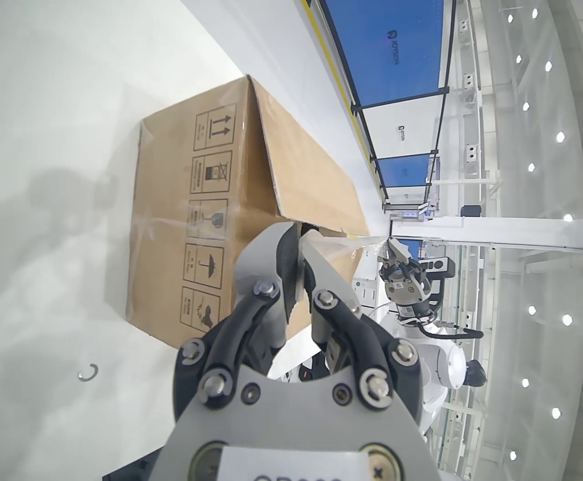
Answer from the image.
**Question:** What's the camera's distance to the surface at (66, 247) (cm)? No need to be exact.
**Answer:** 19

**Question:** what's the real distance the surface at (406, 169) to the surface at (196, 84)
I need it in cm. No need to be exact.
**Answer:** 468

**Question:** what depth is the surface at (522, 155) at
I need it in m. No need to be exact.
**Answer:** 4.25

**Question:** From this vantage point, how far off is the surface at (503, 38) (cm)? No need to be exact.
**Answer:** 399

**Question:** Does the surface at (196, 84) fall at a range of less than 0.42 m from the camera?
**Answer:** Yes

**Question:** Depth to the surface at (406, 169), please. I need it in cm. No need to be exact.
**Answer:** 421

